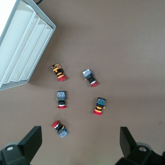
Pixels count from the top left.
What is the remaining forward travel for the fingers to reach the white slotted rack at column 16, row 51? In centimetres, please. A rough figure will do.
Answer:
24
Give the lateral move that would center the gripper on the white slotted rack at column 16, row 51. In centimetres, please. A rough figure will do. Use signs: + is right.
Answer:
-21
